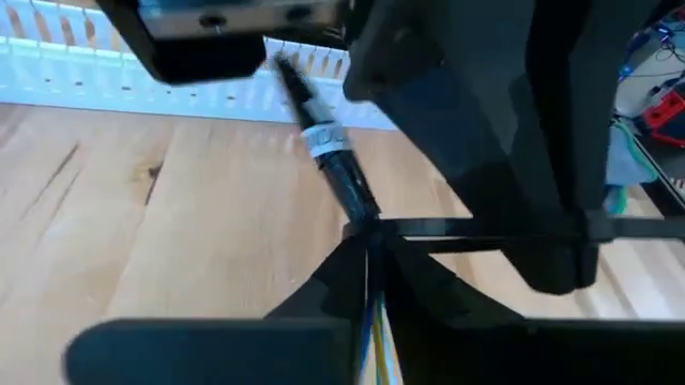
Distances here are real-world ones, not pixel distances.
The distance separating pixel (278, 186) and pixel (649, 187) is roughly 45 centimetres.
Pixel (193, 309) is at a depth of 18 centimetres.
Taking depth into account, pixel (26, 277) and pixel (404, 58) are 20 centimetres apart.
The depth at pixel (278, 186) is 25 centimetres.
